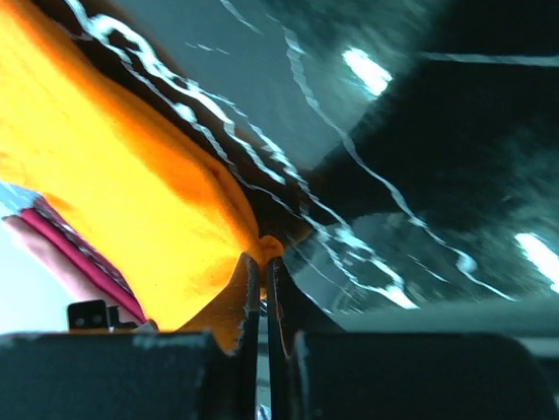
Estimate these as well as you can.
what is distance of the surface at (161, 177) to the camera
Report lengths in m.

Roughly 0.144 m.

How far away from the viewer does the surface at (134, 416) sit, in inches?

That's 1.2 in.

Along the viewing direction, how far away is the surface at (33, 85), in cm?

16.2 cm from the camera.

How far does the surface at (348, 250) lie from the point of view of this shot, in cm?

The depth is 13.5 cm.

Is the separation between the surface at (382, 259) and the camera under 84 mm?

no

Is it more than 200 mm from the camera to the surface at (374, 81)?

no

